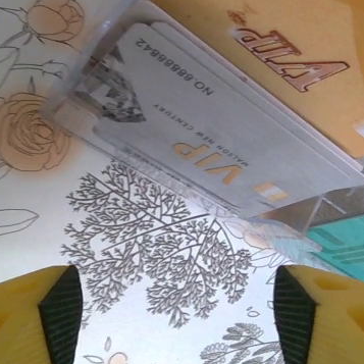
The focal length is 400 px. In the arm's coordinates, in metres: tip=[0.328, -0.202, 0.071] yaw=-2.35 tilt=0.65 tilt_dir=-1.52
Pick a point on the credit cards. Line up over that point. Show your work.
Credit cards: at (300, 35)
Going straight down, the gripper lands at: (106, 236)
Offset right in the picture ~ 0.029 m
Offset up in the picture ~ 0.059 m
Picture right, in the arm's axes = (cos(yaw), sin(yaw)) = (cos(-2.35), sin(-2.35)) = (-0.703, -0.711)
Picture up, in the arm's axes = (-sin(yaw), cos(yaw)) = (0.711, -0.703)
Move = offset right * picture right + offset up * picture up = 0.029 * (-0.703, -0.711) + 0.059 * (0.711, -0.703) = (0.022, -0.062) m
Goal = tip + move = (0.328, -0.202) + (0.022, -0.062) = (0.350, -0.264) m
Distance to move = sqrt(0.022**2 + (-0.062)**2) = 0.066 m
Lined up to begin with (within 0.02 m)? 0.066 >= 0.02, so no
